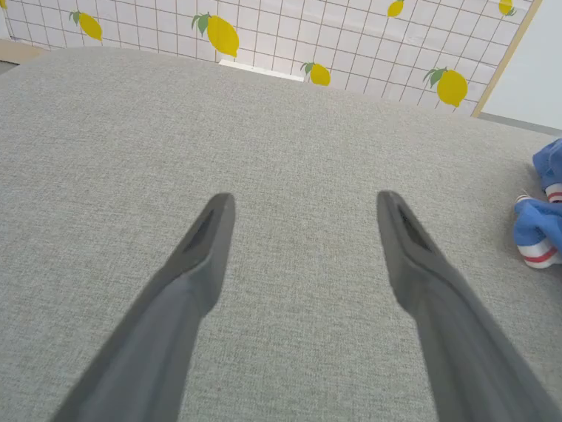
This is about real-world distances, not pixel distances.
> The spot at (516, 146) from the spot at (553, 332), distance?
about 23.9 centimeters
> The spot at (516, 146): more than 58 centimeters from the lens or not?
no
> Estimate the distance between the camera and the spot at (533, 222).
about 22.2 centimeters
